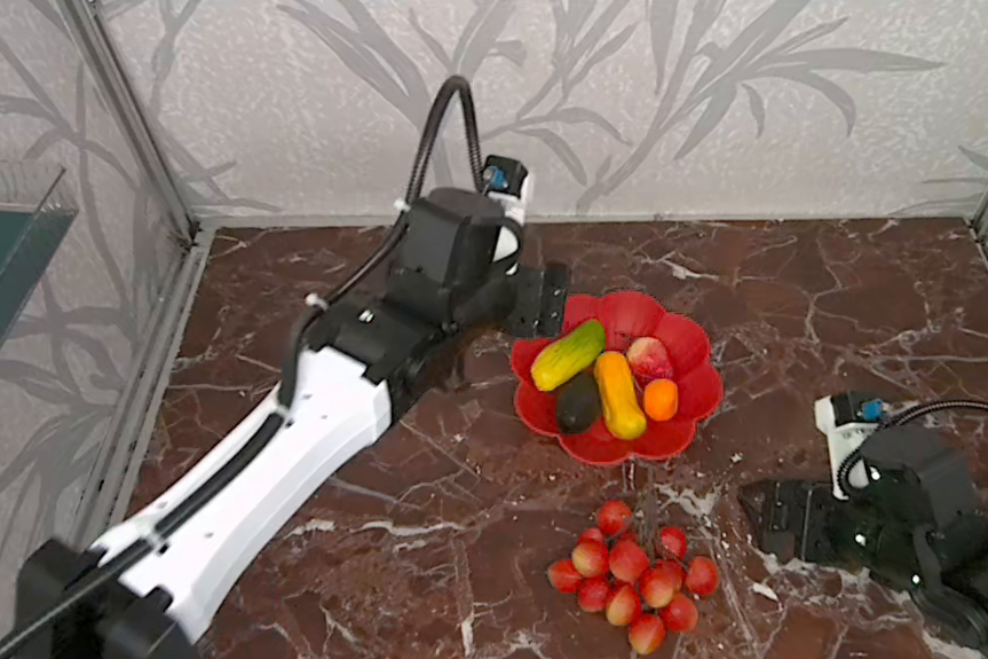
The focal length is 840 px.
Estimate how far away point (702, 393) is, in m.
0.99
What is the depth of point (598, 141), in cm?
118.4
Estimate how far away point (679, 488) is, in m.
0.97
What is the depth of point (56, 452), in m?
0.97
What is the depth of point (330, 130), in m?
1.16
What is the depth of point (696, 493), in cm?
97.2
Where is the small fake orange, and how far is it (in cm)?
(660, 399), 99.8 cm
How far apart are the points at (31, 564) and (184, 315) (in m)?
0.76
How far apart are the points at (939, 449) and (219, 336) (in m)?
0.88
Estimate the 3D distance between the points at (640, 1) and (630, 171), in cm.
26.7
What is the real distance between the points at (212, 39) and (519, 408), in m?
0.59
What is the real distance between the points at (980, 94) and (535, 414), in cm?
72.8
